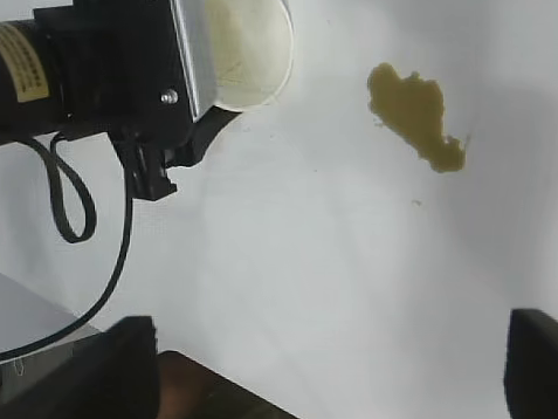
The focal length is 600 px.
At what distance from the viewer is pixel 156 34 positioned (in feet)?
0.872

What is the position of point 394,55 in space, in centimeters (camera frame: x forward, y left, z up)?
(35.6, -7.0, 9.3)

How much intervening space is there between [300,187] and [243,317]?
0.379ft

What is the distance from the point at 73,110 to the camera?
27.5cm

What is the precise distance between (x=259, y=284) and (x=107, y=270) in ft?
0.655

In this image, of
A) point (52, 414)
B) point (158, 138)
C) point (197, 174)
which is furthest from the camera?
point (197, 174)

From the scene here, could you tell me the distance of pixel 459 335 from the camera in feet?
1.127

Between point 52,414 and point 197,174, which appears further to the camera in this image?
point 197,174

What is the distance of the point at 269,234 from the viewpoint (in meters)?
0.437

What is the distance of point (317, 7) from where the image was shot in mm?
392

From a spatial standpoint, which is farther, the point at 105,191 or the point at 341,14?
the point at 105,191

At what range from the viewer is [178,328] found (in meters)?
0.515

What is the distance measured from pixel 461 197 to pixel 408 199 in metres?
0.034

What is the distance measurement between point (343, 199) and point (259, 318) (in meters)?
0.120

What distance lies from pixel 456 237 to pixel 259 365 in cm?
19.2

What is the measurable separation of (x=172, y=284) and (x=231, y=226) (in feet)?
0.297

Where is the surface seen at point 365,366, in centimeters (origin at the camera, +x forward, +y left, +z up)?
(38.9, -5.6, -10.2)

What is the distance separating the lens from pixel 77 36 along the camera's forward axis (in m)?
0.268

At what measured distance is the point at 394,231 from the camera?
36.7 cm

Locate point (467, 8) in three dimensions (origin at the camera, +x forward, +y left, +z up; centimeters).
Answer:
(32.3, -10.3, 11.0)

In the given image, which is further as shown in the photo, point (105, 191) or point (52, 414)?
point (105, 191)

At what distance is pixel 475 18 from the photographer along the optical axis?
32.1 centimetres

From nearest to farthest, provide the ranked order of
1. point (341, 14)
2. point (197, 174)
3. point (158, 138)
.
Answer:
point (158, 138) < point (341, 14) < point (197, 174)
